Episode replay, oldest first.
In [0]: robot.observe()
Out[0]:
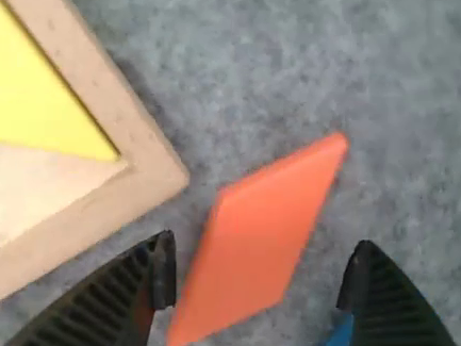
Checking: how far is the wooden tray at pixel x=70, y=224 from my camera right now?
11.7 cm
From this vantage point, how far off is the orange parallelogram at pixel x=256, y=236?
12.5 cm
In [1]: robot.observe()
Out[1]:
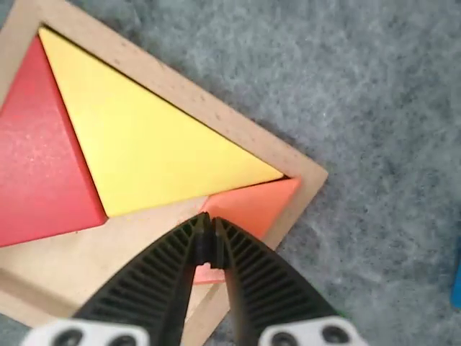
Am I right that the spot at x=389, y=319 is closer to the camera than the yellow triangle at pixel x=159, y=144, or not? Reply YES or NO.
NO
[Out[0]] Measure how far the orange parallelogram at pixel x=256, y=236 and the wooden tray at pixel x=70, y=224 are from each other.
4.7 cm
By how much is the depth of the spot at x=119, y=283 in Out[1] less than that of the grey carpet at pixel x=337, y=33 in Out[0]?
3.2 cm
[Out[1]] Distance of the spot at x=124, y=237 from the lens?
13.5 cm
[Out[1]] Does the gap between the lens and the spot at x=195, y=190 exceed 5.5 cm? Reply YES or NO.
YES
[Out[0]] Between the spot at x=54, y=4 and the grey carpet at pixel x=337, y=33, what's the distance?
6.6 cm
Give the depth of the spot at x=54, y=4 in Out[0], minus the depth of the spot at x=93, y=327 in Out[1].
2.6 cm
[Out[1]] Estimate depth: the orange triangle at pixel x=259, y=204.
12.4 cm
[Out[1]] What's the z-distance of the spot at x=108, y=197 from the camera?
12.1 cm
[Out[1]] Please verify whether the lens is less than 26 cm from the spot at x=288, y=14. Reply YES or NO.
YES
